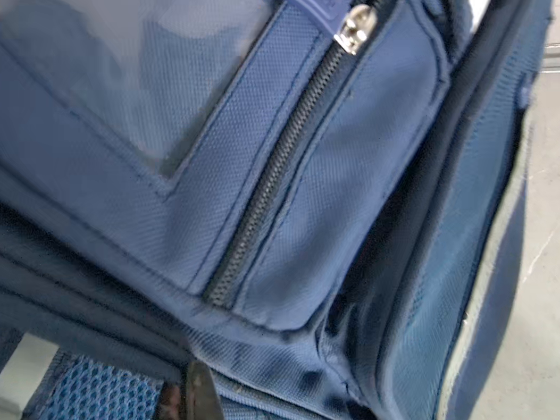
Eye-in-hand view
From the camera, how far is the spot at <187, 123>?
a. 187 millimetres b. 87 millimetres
b
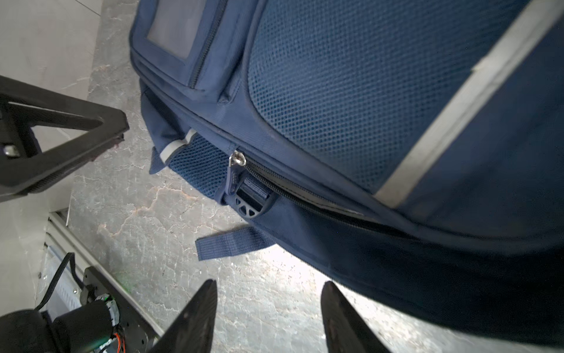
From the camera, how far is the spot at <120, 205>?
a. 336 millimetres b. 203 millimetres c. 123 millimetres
a
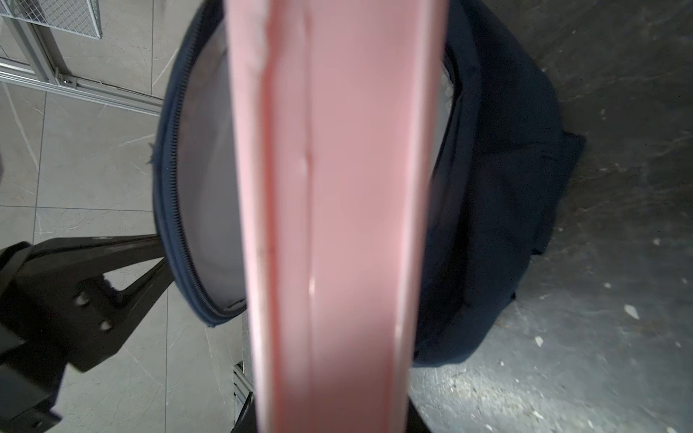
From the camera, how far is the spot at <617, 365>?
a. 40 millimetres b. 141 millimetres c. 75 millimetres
b
